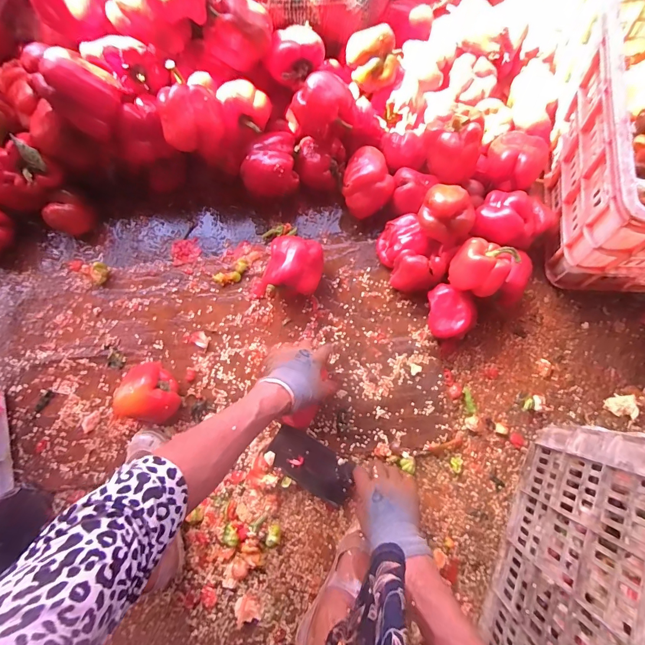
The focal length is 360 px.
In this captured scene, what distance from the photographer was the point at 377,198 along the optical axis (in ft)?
2.116

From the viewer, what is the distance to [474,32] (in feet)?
2.384

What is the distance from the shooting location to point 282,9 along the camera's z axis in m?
0.604

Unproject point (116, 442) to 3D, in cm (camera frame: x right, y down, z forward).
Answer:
(-35.3, 20.5, 61.8)

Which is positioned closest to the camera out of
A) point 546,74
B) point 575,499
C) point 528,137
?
point 575,499

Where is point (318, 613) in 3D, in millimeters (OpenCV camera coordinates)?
(-6, 418, 517)

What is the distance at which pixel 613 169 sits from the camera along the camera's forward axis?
0.462 meters

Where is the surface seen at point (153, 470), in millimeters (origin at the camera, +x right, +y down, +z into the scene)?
(-160, 141, 343)

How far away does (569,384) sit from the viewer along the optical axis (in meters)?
0.675

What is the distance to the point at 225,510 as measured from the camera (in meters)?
0.608

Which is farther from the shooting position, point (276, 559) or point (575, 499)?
point (276, 559)

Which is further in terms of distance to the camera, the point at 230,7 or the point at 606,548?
the point at 230,7

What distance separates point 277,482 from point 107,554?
1.215 ft

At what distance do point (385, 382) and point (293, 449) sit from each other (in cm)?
20.0

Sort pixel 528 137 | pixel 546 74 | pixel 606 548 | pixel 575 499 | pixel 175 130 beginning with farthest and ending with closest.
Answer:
pixel 546 74 > pixel 528 137 > pixel 175 130 > pixel 575 499 > pixel 606 548

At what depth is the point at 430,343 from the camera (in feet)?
2.179

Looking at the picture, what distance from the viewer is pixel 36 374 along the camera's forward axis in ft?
2.099

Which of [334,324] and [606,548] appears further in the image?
[334,324]

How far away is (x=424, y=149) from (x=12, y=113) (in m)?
0.776

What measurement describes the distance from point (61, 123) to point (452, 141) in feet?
2.077

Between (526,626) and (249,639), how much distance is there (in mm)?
417

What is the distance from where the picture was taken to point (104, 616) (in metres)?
0.247

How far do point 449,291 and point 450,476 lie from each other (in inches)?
12.86
